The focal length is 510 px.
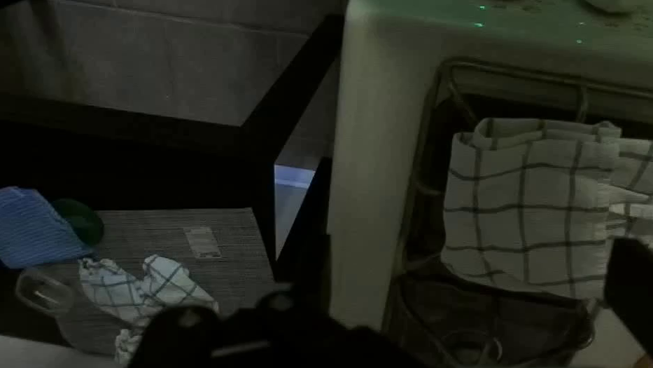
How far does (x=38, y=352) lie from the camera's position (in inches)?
34.52

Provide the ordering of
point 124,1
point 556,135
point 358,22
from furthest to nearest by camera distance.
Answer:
point 124,1, point 358,22, point 556,135

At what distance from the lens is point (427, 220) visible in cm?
47.0

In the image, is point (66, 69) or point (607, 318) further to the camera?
point (66, 69)

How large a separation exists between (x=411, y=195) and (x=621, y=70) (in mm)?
198

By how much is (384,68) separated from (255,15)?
0.807m

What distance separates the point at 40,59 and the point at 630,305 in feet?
4.787

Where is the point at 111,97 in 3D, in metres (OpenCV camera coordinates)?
(-0.534, -0.216, 1.349)

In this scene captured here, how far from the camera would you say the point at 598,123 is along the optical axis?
1.266 ft

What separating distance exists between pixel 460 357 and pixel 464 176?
11.24 inches

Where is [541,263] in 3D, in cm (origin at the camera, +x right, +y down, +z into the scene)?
(17.8, 6.6, 41.1)

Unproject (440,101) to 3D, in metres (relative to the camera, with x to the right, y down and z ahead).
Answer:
(0.092, -0.066, 0.409)

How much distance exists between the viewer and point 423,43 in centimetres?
39.4

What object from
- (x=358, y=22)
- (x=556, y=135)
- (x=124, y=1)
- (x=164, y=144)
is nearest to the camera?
(x=556, y=135)

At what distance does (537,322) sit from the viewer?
1.727 ft

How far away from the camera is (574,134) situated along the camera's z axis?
350 mm

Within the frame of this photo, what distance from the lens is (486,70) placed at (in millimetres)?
389

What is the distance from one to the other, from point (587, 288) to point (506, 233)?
3.54 inches

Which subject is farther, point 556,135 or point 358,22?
point 358,22

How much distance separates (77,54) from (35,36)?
0.101 metres

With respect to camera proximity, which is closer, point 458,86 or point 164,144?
point 458,86

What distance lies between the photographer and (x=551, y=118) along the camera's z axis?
38.4 centimetres

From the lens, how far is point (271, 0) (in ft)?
3.671
